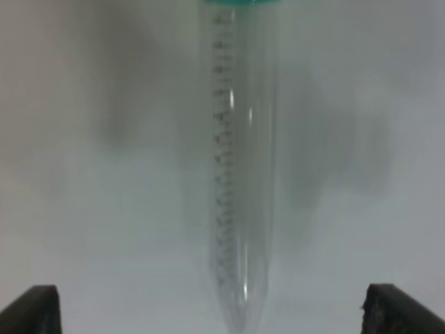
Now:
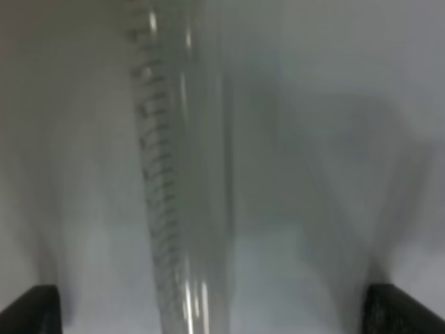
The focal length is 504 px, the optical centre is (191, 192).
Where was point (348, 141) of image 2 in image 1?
[353, 140]
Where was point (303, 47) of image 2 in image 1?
[322, 74]
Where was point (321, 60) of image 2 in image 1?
[334, 82]
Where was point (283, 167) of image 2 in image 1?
[307, 158]
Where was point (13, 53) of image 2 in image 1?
[127, 73]
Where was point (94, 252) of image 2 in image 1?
[166, 219]
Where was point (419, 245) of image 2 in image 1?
[406, 221]
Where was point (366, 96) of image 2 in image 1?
[365, 108]
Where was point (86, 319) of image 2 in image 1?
[155, 272]
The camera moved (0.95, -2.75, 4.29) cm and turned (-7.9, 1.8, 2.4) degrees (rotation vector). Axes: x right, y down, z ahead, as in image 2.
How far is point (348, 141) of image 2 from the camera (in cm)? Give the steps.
In image 1: (353, 140)
Lens distortion: small
Corrected for the turn = (353, 140) rotated by (7.9, -1.8, -2.4) degrees = (336, 63)
Disparity in y = 63 - 141 = -78 px
Pixels from centre = 63 - 192 = -129 px
Depth = (focal length * move down - pixels from centre * move ahead) / disparity = (504 * (-2.75) - (-129) * 4.29) / (-78) = (-1386 - (-553.41)) / (-78) = -832.59 / (-78) = 10.7 cm
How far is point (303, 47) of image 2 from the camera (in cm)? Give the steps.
In image 1: (322, 74)
Lens distortion: small
Corrected for the turn = (322, 74) rotated by (7.9, -1.8, -2.4) degrees = (304, -6)
Disparity in y = -6 - 47 = -53 px
Pixels from centre = -6 - 192 = -198 px
Depth = (focal length * move down - pixels from centre * move ahead) / disparity = (504 * (-2.75) - (-198) * 4.29) / (-53) = (-1386 - (-849.42)) / (-53) = -536.58 / (-53) = 10.1 cm
